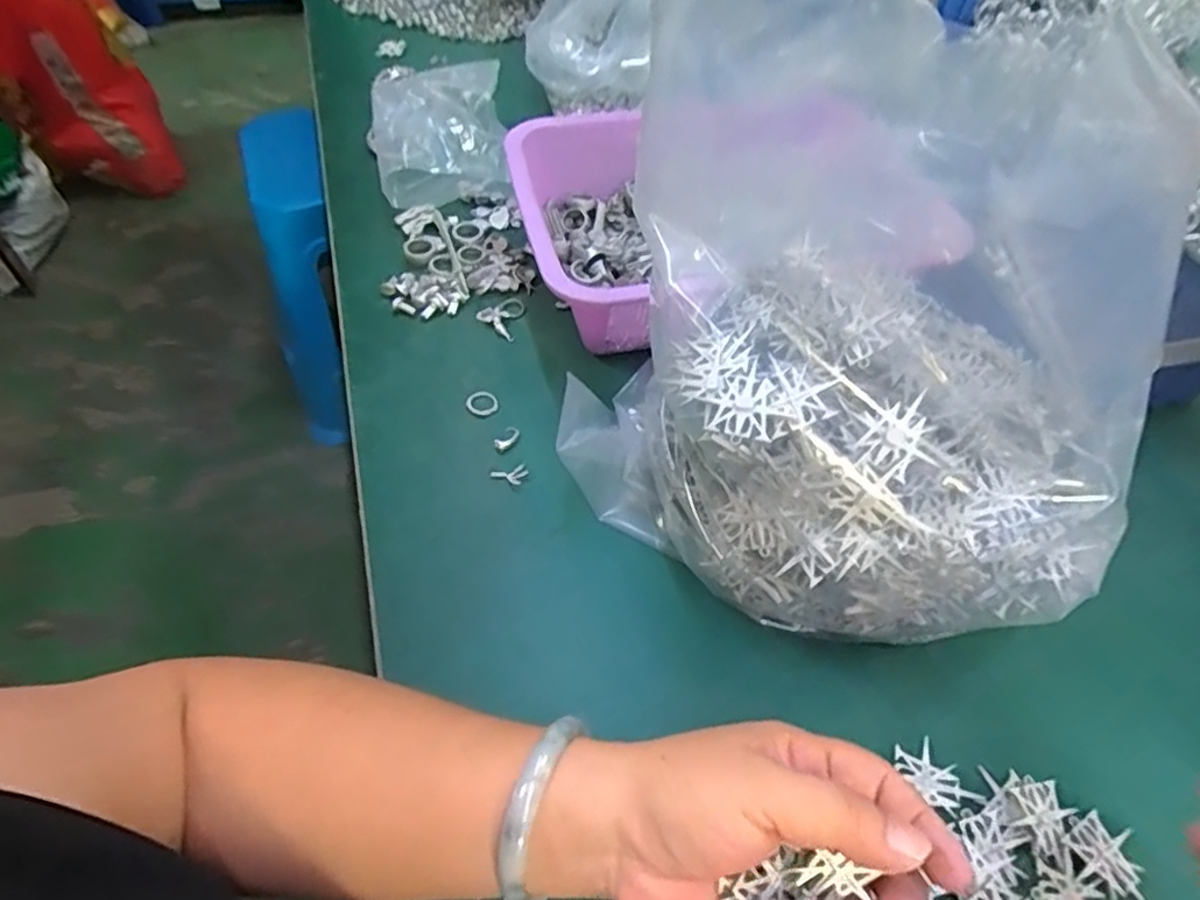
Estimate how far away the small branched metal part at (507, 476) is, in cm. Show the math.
Edges: (490, 477), (528, 468)
Actual size ≈ 2.4 cm
Apparent size = sqrt((528 - 490)^2 + (477 - 468)^2) = 39 px
Focal length ≈ 680 px
Distance from the camera = focal length * actual size / apparent size = 680 * 2.4 / 39 = 41.8 cm
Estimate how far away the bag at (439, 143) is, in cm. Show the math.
Edges: (441, 66), (441, 206)
Actual size ≈ 12.7 cm
Apparent size = 206 - 66 = 140 px
Distance from the camera = focal length * actual size / apparent size = 680 * 12.7 / 140 = 61.7 cm
